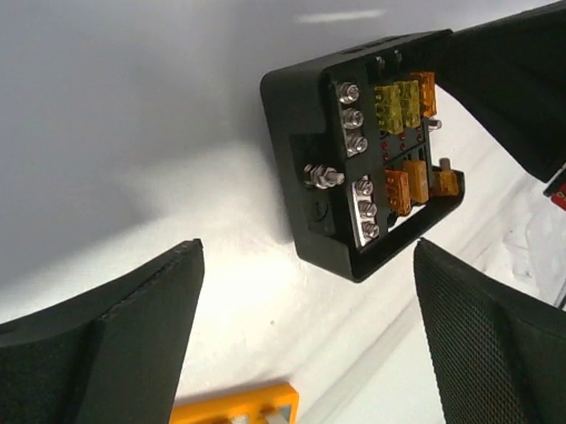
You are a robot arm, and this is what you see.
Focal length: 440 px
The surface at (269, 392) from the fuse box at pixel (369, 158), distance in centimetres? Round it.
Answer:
12 cm
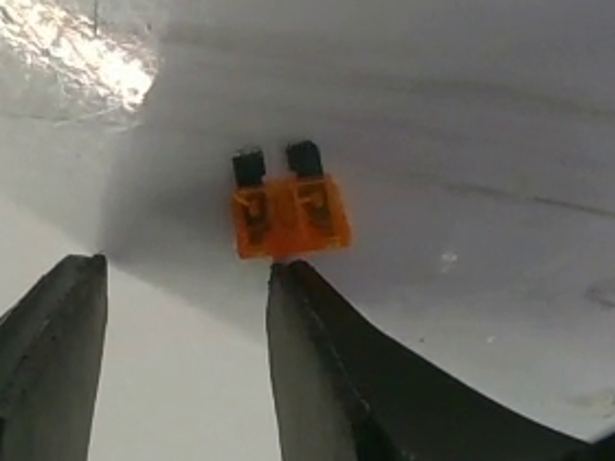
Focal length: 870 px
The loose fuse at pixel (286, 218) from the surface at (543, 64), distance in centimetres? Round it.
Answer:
5 cm
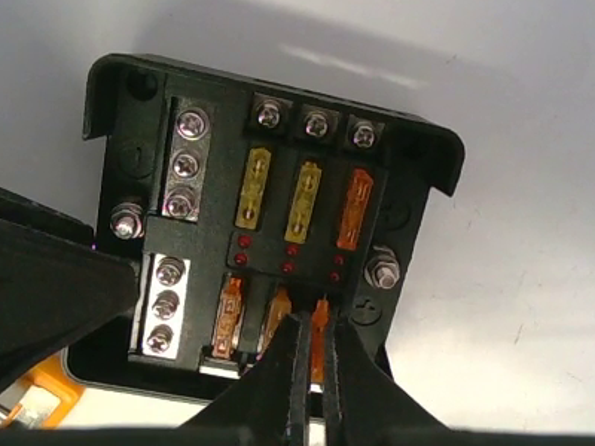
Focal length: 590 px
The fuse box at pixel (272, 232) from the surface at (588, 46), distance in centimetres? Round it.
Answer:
10 cm
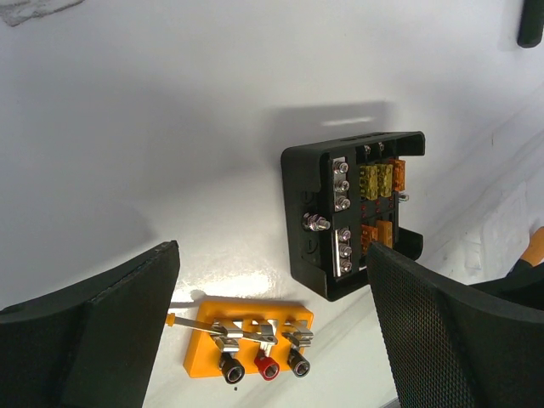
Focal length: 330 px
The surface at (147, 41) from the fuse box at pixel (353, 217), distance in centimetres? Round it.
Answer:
14 cm
